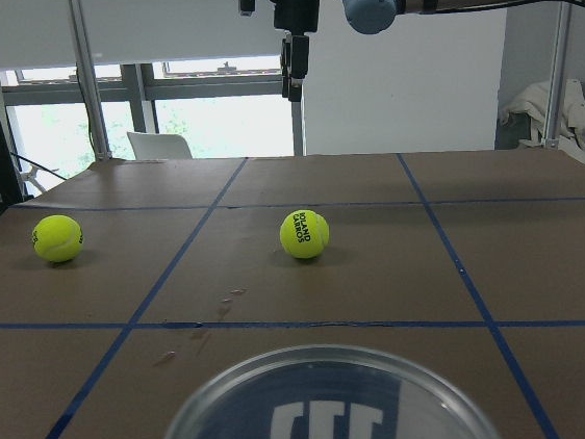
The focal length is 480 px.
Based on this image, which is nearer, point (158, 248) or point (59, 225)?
point (59, 225)

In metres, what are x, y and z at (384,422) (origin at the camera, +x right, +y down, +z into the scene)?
(0.075, 0.166, 0.391)

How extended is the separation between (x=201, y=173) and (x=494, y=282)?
2.461 ft

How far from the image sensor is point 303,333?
52.0 centimetres

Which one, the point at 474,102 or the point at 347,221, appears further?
the point at 474,102

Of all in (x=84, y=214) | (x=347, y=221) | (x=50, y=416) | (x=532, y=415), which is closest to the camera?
(x=532, y=415)

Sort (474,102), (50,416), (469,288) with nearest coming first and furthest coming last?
(50,416) → (469,288) → (474,102)

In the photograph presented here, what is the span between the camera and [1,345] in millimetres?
528

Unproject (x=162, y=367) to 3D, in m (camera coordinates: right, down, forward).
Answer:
(-0.127, 0.146, 0.478)

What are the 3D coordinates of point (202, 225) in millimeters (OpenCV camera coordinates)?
(-154, 10, 832)

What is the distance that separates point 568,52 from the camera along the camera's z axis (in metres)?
1.136

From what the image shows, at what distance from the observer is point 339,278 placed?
2.073 feet

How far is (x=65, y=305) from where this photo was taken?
601 mm

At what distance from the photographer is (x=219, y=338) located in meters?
0.518

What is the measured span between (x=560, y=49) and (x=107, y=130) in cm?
115.5

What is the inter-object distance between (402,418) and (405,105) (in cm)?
211.5

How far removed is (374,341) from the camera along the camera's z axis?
49.9 cm

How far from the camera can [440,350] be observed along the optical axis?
1.575 ft

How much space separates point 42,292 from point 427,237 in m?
0.546

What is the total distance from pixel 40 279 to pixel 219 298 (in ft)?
0.872

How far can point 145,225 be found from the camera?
845 mm

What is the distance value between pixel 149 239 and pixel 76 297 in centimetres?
18.2

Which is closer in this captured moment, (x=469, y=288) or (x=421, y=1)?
(x=469, y=288)
